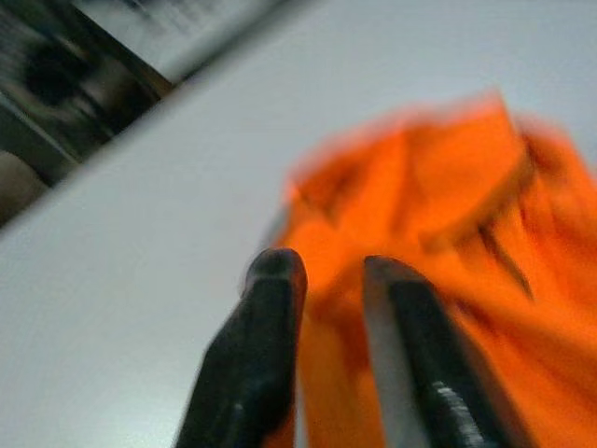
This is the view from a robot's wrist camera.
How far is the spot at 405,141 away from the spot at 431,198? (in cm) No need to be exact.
4 centimeters.
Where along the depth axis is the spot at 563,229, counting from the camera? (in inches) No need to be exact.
7 inches.
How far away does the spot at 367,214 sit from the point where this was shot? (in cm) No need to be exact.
21 centimeters.
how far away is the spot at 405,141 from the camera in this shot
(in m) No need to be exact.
0.23 meters.
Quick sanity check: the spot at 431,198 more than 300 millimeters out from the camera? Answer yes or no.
No.
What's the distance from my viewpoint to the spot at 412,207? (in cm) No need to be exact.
21 centimeters.
